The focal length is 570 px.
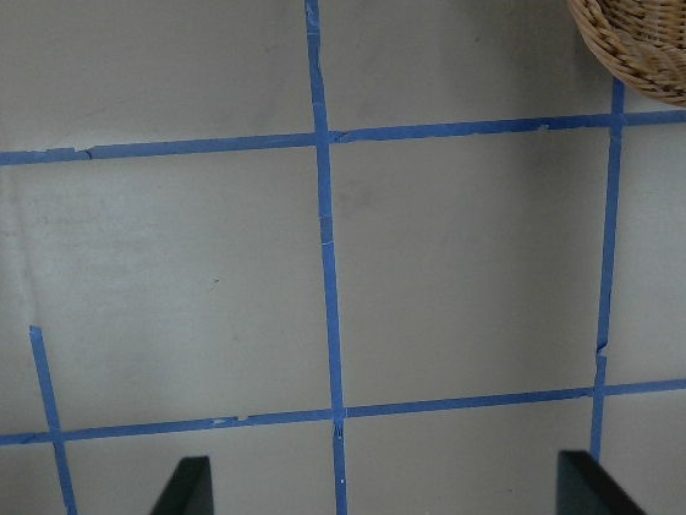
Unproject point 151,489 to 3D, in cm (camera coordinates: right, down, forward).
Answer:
(-17.3, 21.0, 50.9)

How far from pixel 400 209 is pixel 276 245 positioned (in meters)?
0.104

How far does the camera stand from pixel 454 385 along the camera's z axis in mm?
503

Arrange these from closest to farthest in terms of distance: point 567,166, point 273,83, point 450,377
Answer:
point 273,83 < point 567,166 < point 450,377

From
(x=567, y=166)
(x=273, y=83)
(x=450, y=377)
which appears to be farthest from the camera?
(x=450, y=377)

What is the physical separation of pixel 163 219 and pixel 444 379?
0.900ft

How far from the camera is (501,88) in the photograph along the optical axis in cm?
44.3

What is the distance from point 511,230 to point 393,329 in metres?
0.129

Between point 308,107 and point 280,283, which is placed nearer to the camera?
point 308,107

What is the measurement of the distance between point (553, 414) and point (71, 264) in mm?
435

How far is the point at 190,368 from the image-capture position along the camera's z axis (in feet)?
1.586

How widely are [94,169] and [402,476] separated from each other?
0.375 meters

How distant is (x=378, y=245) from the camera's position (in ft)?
1.533

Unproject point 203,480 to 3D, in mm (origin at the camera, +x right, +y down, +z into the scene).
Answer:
(-34, 54, 137)

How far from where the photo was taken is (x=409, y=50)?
432mm

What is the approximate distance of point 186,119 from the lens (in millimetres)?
434

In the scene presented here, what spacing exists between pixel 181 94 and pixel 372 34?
15.0 centimetres

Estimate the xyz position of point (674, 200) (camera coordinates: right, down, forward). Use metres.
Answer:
(0.276, -0.048, 0.475)

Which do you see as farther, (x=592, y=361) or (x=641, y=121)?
(x=592, y=361)

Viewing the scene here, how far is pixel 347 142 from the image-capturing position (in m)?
0.445

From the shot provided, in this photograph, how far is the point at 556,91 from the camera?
44.6cm

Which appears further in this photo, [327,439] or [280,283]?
[327,439]

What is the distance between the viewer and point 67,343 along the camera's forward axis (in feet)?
1.546
